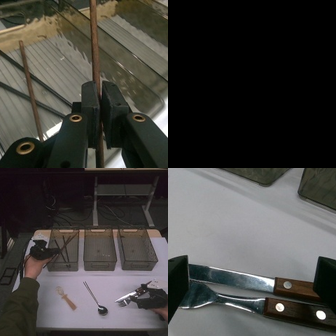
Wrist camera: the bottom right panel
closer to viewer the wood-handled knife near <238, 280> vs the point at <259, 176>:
the wood-handled knife near <238, 280>
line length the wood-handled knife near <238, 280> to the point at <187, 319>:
0.048 m
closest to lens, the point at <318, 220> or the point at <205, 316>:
the point at <205, 316>
